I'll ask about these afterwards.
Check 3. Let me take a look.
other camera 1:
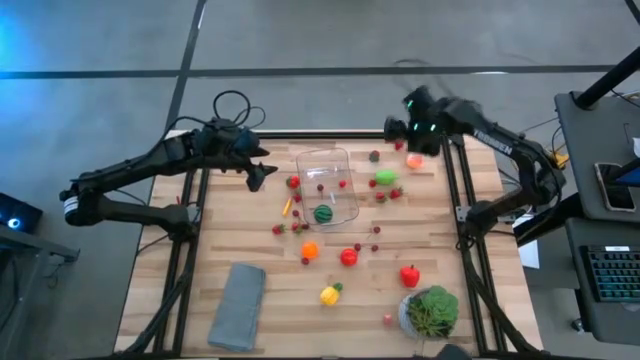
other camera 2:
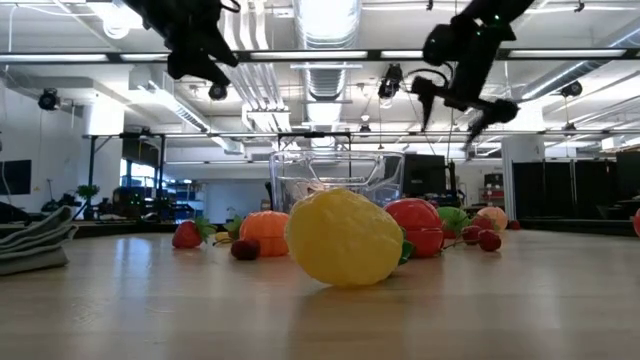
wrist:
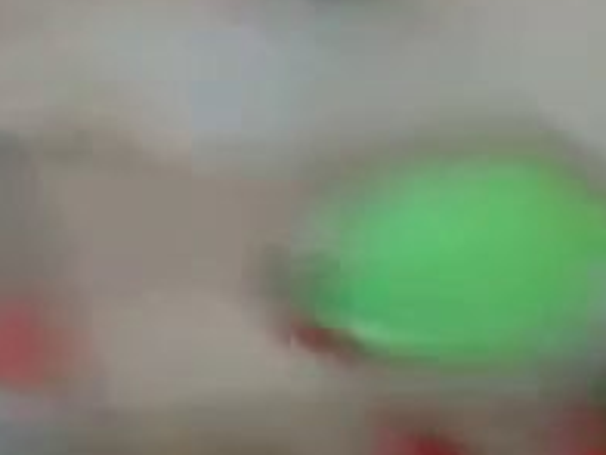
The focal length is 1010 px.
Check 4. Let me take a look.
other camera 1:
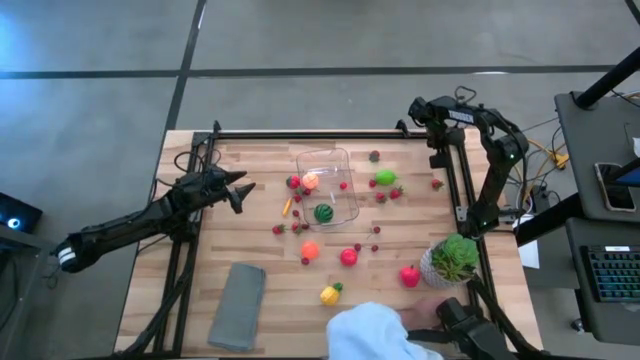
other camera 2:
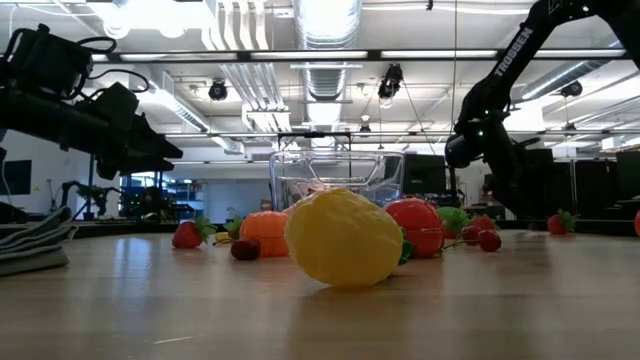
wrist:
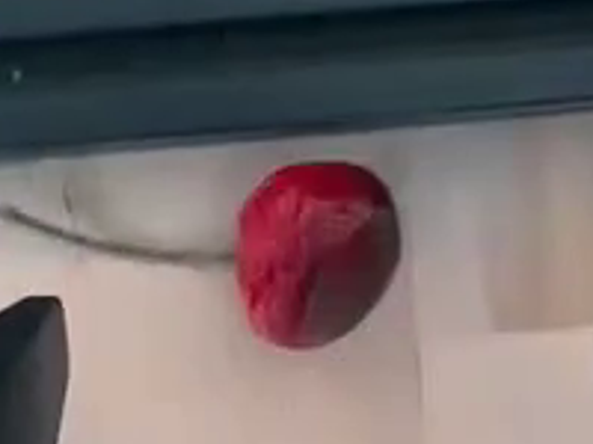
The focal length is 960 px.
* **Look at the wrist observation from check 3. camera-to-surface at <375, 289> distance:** 238 millimetres
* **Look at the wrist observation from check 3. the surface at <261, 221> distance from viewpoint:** 285 millimetres
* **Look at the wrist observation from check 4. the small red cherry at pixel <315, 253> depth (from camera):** 124 millimetres
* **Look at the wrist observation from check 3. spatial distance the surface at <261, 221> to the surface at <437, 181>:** 61 millimetres
